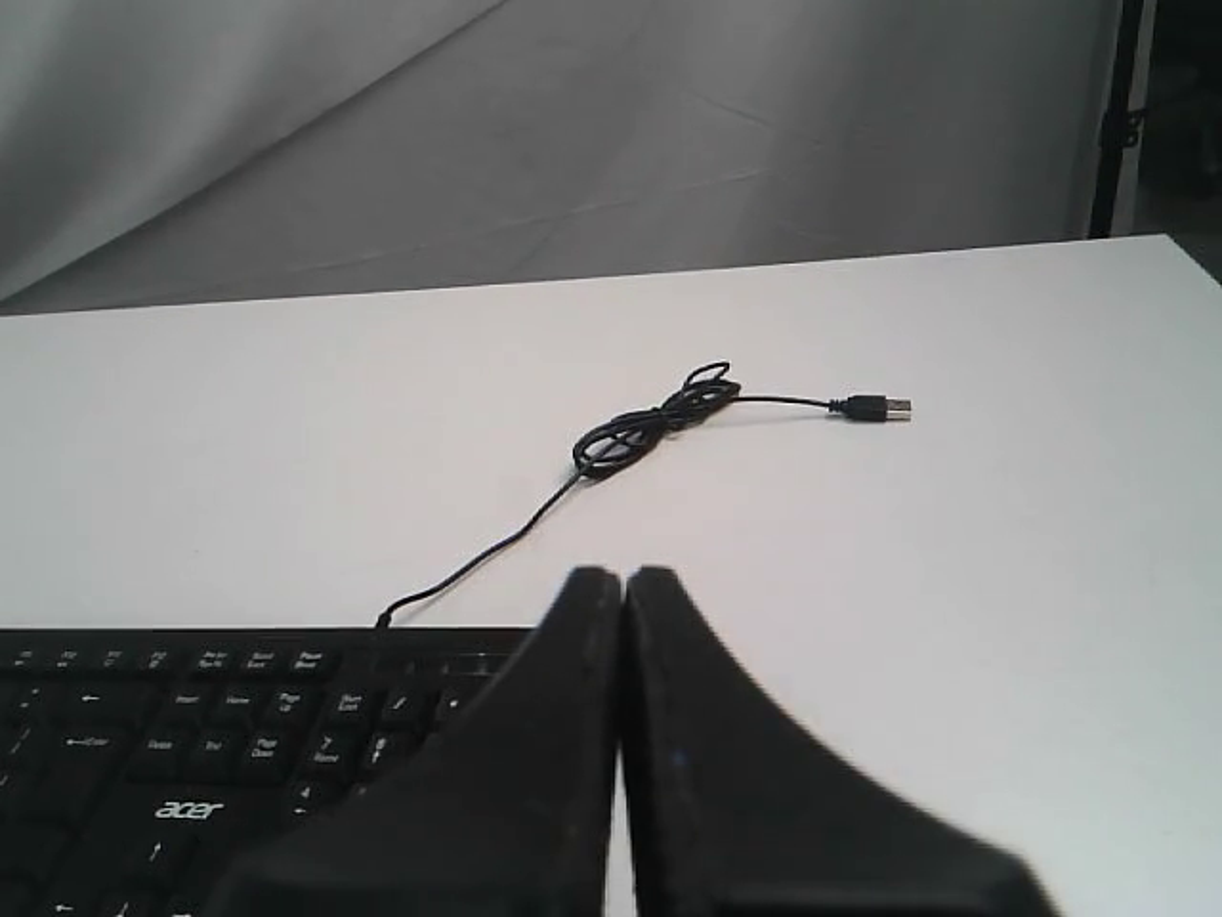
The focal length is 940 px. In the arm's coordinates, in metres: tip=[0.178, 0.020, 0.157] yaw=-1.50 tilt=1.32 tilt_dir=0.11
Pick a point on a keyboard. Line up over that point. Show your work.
Keyboard: pixel (163, 749)
Going straight down, the gripper lands: below the image
Offset right in the image ≈ -0.174 m
Offset up in the image ≈ 0.125 m
Image right, in the arm's axes = (cos(yaw), sin(yaw)) = (cos(-1.50), sin(-1.50)) = (0.071, -0.997)
Image up, in the arm's axes = (-sin(yaw), cos(yaw)) = (0.997, 0.071)
Move = offset right × image right + offset up × image up = -0.174 × (0.071, -0.997) + 0.125 × (0.997, 0.071) = (0.112, 0.182) m
Target = tip + move = (0.178, 0.020) + (0.112, 0.182) = (0.290, 0.202) m
Distance to move = √(0.112² + 0.182²) = 0.214 m
Lined up before moving (within 0.02 m)? 0.214 ≥ 0.02, so no
